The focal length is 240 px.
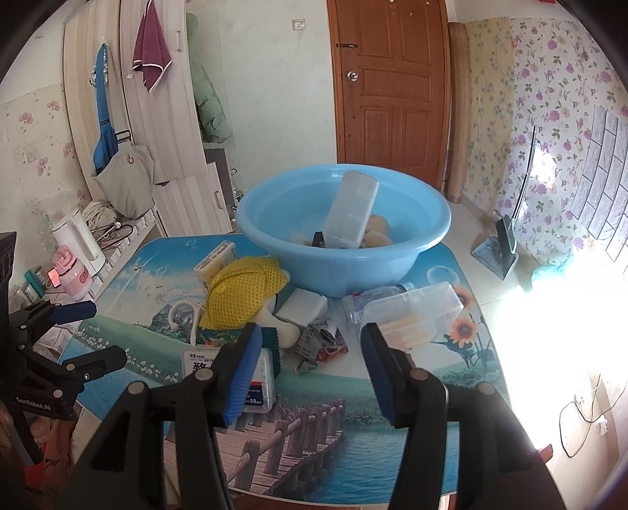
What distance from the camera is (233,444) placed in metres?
0.151

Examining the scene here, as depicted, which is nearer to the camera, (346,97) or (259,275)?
(259,275)

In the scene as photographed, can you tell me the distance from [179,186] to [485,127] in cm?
185.6

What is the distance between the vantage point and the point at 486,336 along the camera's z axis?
0.679 feet

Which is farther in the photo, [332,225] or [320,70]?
[320,70]

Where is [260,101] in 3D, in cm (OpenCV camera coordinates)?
(-32.1, -105.6, 127.0)

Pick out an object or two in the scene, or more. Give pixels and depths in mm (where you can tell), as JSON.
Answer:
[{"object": "brown panelled door", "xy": [393, 90], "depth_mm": 1247}, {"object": "blue strap", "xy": [103, 118]}, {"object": "tiled floor", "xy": [471, 220], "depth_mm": 1400}, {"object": "desk", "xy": [314, 424], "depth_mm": 166}, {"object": "pale wall", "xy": [271, 79], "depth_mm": 1178}, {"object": "grey bag", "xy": [126, 181], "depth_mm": 713}]

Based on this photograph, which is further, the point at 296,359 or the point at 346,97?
the point at 346,97

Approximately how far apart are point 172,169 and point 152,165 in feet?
0.334

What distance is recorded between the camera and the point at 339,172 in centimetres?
37.0

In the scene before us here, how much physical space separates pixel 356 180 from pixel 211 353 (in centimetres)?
17.9

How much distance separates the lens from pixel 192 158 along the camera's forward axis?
2.697 feet

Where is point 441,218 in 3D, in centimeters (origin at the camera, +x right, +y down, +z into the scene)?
(13.7, -4.9, 22.4)

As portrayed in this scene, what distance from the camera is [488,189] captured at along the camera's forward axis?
1.253m

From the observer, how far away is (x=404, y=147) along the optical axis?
1522 mm

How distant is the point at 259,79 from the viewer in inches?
46.01

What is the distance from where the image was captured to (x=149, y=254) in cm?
38.9

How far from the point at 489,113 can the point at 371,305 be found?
1713 mm
